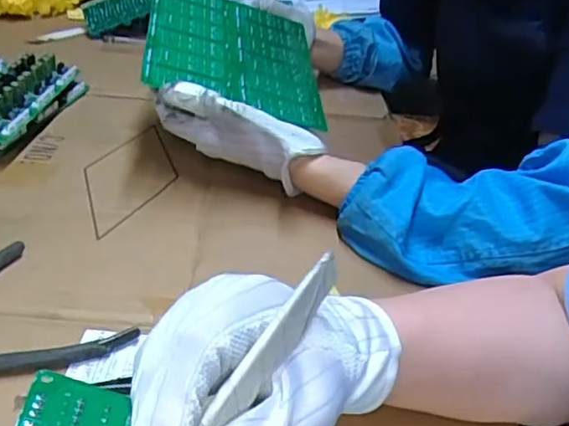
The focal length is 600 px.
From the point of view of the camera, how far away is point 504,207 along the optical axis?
1.541ft

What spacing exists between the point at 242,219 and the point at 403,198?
0.14 metres

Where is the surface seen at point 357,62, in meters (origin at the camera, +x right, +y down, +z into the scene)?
(0.097, -0.202, 0.810)

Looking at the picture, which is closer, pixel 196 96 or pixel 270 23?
pixel 196 96

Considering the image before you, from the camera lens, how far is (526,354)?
334 mm

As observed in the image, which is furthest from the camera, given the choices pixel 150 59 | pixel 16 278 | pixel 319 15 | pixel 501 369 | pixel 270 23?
pixel 319 15

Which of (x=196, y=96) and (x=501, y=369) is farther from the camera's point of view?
(x=196, y=96)

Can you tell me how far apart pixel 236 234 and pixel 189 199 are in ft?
0.21

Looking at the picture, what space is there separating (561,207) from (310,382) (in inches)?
12.21

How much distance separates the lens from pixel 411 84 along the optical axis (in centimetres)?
82.8

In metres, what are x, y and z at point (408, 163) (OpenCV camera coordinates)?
(0.099, -0.040, 0.485)

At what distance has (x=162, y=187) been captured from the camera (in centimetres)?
54.3

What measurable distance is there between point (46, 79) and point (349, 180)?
36.3cm

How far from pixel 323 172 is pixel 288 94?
0.377 ft

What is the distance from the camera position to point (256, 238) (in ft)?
1.62

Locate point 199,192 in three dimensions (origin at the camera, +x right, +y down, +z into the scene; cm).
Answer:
(-7.6, -1.8, 54.0)

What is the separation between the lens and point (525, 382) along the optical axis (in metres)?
0.33

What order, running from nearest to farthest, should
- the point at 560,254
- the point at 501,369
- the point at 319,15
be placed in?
the point at 501,369 → the point at 560,254 → the point at 319,15

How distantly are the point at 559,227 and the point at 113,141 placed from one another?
16.77 inches

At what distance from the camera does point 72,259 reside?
17.27 inches

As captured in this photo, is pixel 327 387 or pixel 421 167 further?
pixel 421 167

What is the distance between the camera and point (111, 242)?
0.46 meters

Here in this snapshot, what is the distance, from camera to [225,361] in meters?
0.20
